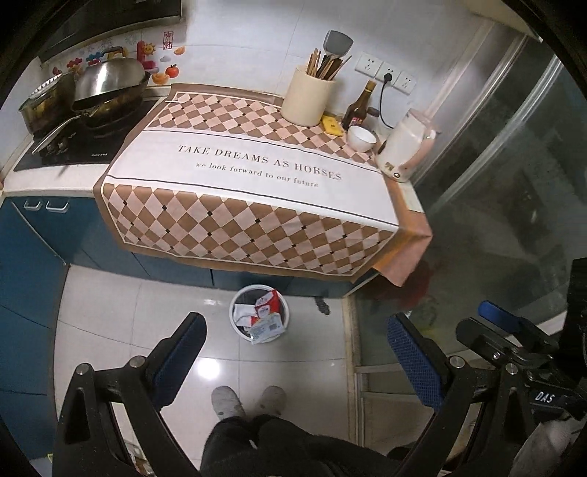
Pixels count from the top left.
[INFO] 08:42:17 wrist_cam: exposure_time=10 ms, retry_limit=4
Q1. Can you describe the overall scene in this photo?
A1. This is a kitchen seen from above through a wide-angle lens, with a stove and pans on the left and a cloth-covered counter along the back wall. Someone's feet are visible on the shiny tiled floor, and black gripper parts extend into the view from the bottom and right.

Q2. Could you figure out which of the checked cloth located at (253, 184) and the white trash bin located at (259, 318) is farther away?
A2. white trash bin

Q3. The spot at (313, 190) is how far from the camera? Use m. Digits only.
A3. 0.60

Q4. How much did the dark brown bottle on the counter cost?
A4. The photo can't tell me what the bottle cost.

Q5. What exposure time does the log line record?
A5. 10 ms

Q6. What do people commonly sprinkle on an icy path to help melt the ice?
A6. Salt

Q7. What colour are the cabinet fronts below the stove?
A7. The cabinet fronts are dark blue.

